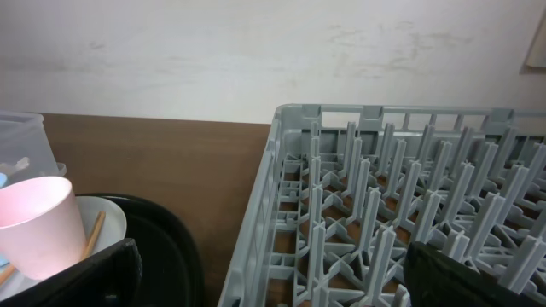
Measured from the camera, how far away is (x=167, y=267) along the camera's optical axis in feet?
0.97

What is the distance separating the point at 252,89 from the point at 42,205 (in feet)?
1.41

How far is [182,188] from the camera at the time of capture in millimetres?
432

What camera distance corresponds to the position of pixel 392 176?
0.40 metres

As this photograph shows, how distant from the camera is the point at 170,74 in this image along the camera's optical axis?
0.64 metres

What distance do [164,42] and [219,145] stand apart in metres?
0.26

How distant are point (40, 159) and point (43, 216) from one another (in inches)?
9.15

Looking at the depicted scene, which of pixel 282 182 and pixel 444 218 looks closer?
pixel 444 218

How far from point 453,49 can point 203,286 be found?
1.902ft

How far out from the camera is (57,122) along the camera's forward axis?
693 mm

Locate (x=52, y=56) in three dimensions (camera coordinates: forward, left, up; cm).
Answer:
(67.0, 53.3, 23.5)

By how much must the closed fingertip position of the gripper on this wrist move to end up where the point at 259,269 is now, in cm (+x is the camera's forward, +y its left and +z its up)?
(13.4, 0.9, -6.2)

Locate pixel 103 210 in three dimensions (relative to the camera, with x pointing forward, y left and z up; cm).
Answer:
(35.5, 21.6, -7.5)

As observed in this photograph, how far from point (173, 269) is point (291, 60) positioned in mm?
446

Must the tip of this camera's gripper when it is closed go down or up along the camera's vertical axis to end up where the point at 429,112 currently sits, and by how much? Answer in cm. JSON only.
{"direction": "up", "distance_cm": 9.8}

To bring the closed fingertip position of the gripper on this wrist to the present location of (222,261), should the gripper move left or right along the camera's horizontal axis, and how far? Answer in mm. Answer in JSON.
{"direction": "left", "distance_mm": 54}

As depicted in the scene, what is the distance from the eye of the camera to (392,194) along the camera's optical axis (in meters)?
0.39

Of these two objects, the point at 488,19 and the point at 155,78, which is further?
the point at 155,78

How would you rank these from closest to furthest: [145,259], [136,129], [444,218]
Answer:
[145,259], [444,218], [136,129]

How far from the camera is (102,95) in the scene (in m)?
0.69

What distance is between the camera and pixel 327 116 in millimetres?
537

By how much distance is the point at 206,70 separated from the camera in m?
0.61

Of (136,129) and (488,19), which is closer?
(488,19)

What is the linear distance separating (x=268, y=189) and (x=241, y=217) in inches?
4.37

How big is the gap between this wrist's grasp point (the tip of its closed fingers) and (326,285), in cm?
18.7

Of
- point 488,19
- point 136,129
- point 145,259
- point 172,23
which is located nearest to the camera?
point 145,259

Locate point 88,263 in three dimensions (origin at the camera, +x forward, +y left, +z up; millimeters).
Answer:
(72, 48, -29)
